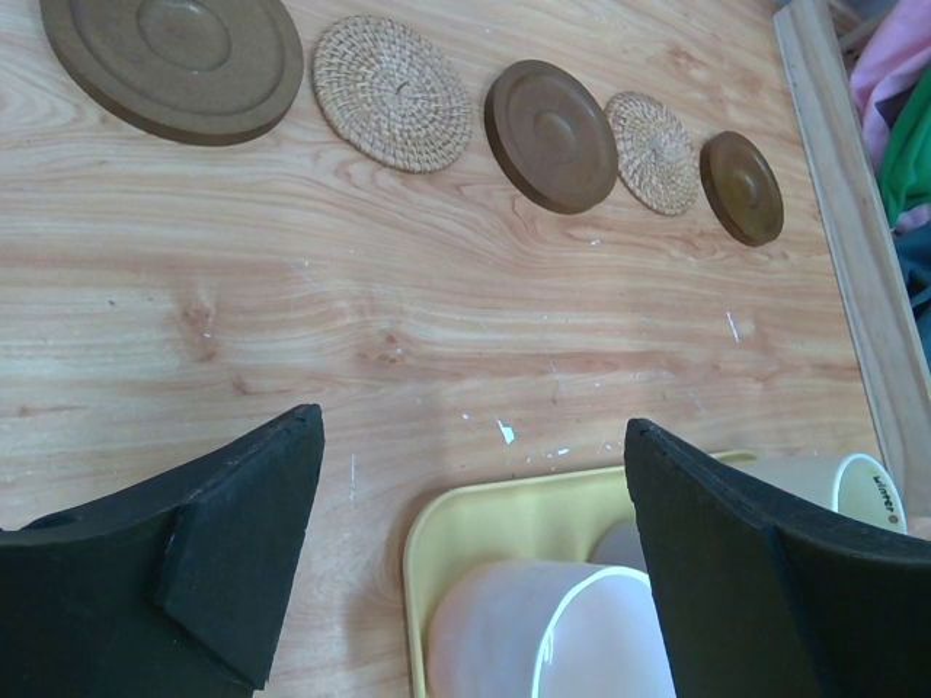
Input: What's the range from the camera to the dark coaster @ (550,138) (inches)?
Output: 15.2 in.
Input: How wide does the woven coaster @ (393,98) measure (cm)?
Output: 9.7 cm.
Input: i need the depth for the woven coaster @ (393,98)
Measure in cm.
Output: 32.5 cm.
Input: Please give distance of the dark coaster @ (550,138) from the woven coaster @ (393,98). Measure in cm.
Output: 11.6 cm.
